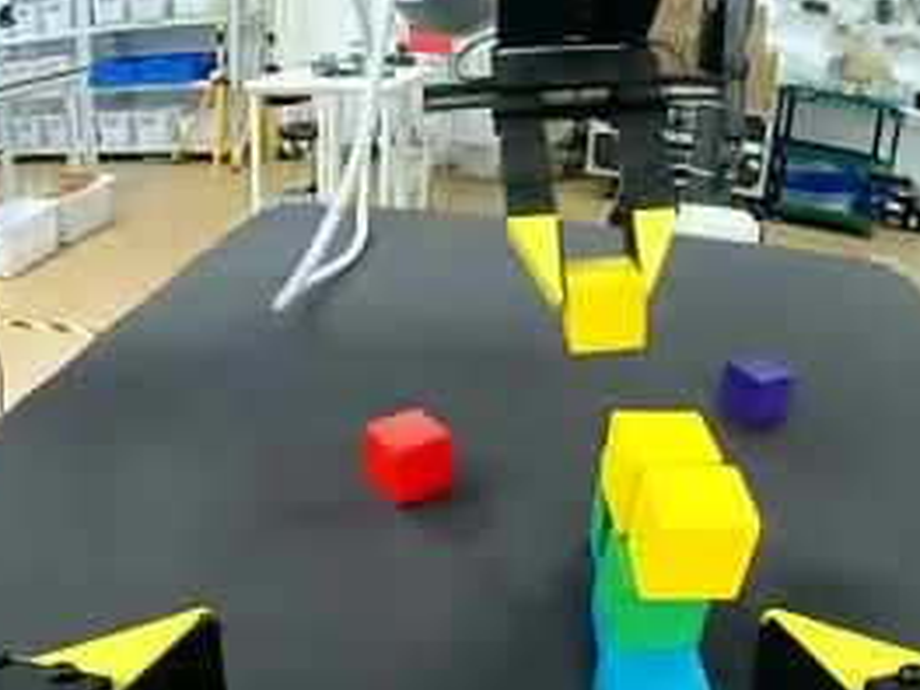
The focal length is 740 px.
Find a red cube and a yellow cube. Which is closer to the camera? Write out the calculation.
Red cube: at (404, 450), depth ~ 32.0 cm
Yellow cube: at (690, 537), depth ~ 19.5 cm
Depths: 19.5 < 32.0
Closer to the camera: yellow cube
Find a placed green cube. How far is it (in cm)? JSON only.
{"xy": [638, 625], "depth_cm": 21.7}
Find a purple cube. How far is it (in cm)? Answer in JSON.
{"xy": [753, 387], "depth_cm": 40.6}
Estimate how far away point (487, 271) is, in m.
0.601
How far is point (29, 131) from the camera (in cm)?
400.7
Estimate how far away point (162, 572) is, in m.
0.273
